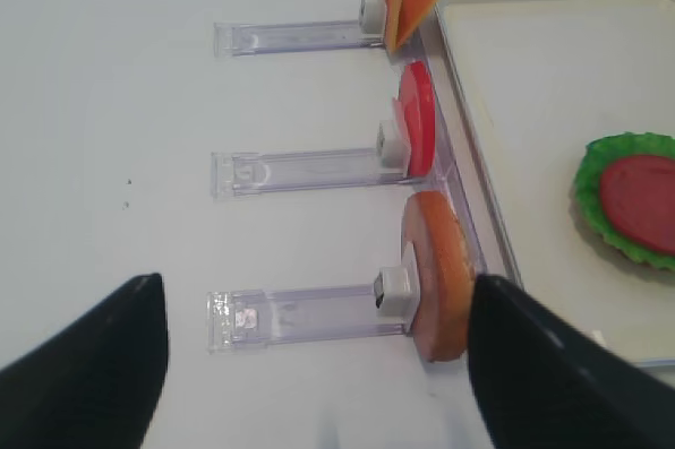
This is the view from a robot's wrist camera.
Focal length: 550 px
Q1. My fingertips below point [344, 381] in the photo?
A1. No.

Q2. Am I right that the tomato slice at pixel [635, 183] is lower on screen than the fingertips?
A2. No.

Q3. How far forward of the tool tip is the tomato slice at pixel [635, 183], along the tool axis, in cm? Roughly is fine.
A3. 25 centimetres.

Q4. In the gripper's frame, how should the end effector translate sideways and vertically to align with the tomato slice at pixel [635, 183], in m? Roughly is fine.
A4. Right 0.22 metres; down 0.08 metres.

